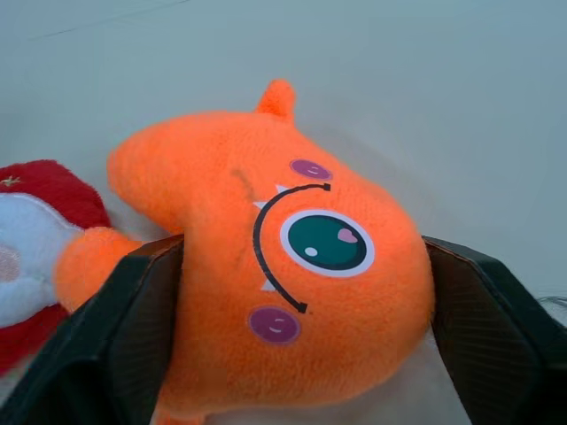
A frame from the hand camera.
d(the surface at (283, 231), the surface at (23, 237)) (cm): 7
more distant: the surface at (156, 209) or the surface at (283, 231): surface at (156, 209)
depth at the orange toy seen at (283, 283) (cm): 7
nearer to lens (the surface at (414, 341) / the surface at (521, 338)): surface at (521, 338)
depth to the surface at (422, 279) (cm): 8
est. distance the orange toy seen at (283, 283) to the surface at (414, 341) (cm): 3
